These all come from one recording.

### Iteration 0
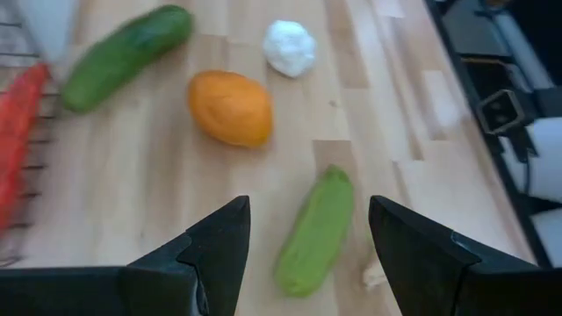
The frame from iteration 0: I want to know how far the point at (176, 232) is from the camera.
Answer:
24.6 centimetres

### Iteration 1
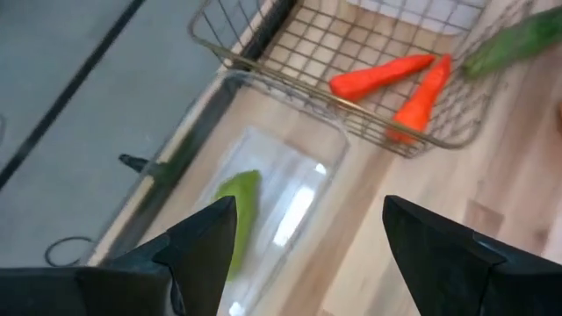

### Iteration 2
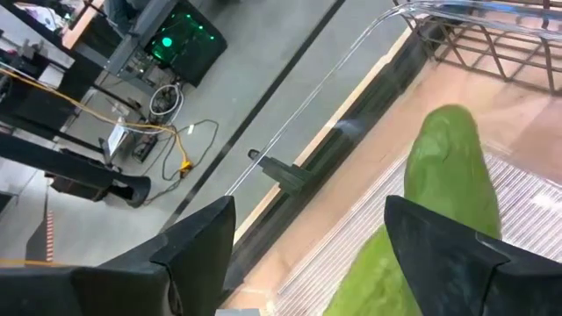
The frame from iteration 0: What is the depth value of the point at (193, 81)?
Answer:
25.8 centimetres

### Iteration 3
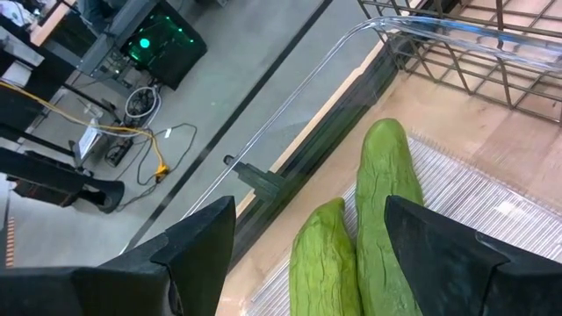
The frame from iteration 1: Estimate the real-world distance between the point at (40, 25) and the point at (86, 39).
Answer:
35.8 centimetres

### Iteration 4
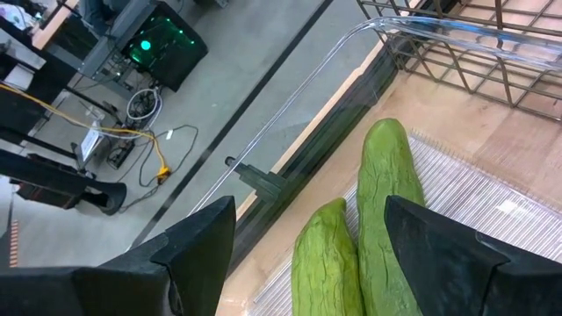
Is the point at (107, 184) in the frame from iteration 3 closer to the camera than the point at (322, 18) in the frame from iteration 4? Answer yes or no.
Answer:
no
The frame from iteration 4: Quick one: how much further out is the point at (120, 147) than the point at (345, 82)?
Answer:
215.0 centimetres

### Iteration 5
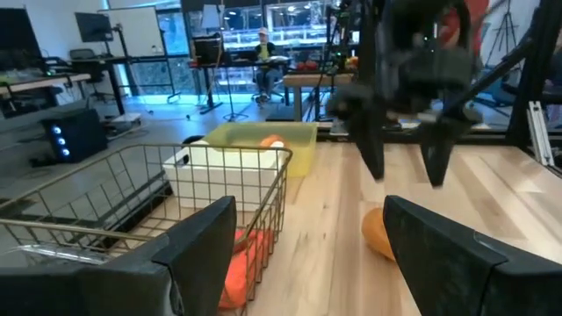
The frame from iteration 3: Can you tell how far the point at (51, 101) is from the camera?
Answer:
294.0 centimetres
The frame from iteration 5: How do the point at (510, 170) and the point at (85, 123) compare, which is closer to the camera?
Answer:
the point at (510, 170)
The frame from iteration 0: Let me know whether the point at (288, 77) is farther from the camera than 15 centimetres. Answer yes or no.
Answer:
yes
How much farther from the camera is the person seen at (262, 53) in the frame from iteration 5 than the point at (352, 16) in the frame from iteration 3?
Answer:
211.2 centimetres
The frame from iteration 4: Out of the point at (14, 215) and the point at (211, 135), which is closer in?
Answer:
the point at (211, 135)
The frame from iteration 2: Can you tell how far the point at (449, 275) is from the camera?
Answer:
7.1 centimetres
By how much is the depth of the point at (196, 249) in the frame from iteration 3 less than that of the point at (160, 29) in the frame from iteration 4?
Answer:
202.8 centimetres
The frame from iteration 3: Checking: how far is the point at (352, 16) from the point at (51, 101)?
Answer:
312.2 centimetres
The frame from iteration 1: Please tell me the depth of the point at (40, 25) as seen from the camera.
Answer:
171.5 centimetres
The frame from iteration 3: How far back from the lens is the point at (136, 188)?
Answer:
206.5 centimetres
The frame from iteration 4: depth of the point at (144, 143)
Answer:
230.7 centimetres
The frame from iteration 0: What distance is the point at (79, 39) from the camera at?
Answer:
30.4 centimetres
